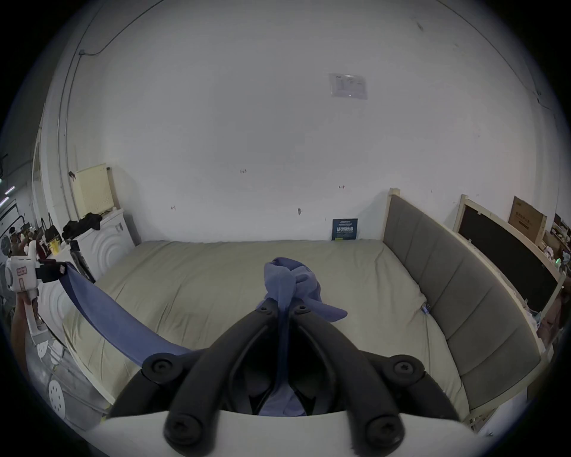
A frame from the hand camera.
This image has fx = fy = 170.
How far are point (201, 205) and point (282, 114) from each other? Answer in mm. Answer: 840
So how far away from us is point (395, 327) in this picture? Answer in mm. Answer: 464
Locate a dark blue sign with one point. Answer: (344, 229)
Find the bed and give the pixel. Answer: (247, 277)
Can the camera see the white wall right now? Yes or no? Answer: yes
